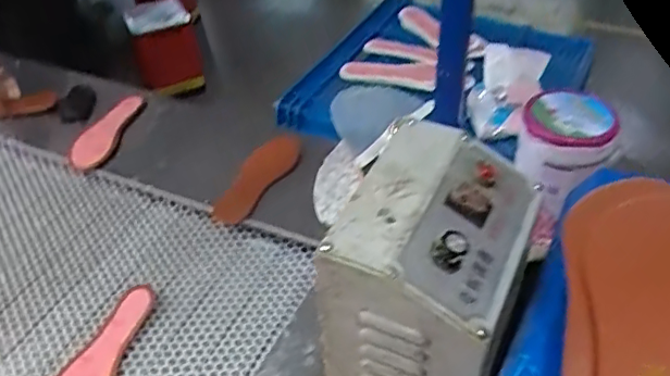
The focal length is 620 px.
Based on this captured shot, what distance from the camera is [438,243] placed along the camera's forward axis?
470 millimetres

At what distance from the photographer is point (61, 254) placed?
3.353 feet

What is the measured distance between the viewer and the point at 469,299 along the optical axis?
1.537 ft

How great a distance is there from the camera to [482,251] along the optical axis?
0.502 metres

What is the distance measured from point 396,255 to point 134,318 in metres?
0.566

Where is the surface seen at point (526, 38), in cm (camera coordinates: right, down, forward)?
(42.4, -33.0, 136.9)

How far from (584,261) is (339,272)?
174mm

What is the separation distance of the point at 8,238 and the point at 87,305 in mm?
288

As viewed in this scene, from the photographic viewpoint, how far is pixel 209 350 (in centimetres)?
90.5

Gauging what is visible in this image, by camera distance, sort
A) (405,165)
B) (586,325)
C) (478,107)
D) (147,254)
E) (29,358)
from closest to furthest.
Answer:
(586,325)
(405,165)
(29,358)
(147,254)
(478,107)

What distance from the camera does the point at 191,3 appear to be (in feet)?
8.969

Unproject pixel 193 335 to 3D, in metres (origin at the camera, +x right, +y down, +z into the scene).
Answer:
(-0.210, 0.218, 0.918)

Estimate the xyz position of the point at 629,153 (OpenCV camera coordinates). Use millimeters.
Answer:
(1196, -139, 2520)

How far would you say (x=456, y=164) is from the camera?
1.762 ft

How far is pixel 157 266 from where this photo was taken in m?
0.962

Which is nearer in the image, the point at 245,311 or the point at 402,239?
the point at 402,239

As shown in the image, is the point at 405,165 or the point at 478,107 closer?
the point at 405,165

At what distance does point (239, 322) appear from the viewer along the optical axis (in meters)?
0.934

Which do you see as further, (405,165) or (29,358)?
(29,358)

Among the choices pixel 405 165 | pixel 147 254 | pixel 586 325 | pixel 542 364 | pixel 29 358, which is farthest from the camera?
pixel 147 254

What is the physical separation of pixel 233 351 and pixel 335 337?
409 mm

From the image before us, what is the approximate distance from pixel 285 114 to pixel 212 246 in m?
0.331

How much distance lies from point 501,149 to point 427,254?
0.697 m
